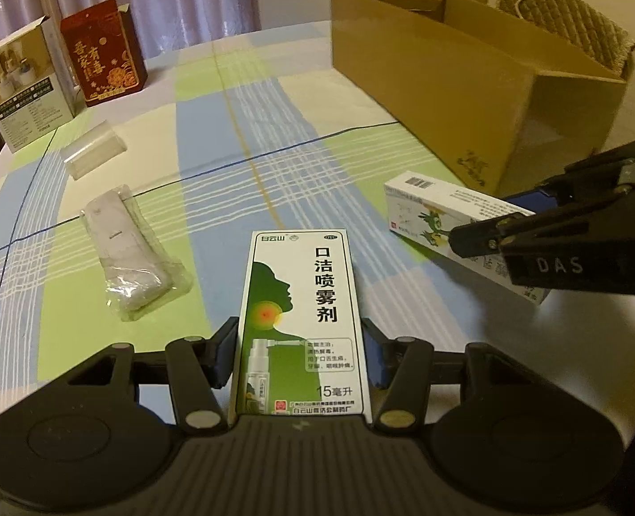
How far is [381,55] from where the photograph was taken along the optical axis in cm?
31.1

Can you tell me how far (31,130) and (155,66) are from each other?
26.2 cm

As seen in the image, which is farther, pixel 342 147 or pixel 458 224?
pixel 342 147

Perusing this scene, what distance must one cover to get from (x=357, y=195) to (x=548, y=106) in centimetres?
17.3

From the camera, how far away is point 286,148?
310 mm

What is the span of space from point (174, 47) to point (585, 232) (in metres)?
1.600

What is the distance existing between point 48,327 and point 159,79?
1.438ft

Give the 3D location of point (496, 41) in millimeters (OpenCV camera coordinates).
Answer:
(261, -303, 347)

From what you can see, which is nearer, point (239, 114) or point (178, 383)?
point (178, 383)

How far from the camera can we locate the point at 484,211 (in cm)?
16.6

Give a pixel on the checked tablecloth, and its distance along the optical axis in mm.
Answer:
(227, 137), 327 mm

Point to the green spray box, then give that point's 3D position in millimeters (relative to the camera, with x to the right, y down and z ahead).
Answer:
[303, 316], at (-6, 25, 141)

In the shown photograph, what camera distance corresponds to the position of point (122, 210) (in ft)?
0.831

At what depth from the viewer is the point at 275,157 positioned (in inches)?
11.91

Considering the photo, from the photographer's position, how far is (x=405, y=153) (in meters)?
0.305

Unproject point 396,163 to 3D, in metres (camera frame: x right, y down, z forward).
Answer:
(0.074, -0.088, 0.296)

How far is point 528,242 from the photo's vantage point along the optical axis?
0.338 ft

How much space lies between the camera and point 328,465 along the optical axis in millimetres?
51

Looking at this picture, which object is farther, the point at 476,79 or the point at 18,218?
the point at 18,218
